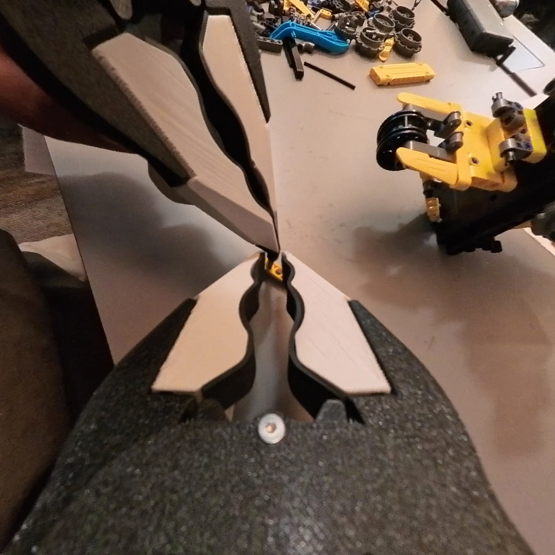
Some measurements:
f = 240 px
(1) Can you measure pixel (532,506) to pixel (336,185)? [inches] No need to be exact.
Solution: 10 in
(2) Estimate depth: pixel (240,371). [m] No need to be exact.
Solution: 0.07 m
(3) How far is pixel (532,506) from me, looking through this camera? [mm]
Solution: 150 mm
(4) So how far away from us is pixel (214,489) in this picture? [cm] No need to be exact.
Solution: 4 cm
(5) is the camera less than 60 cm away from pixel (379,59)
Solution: yes
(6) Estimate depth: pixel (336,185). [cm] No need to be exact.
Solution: 22 cm
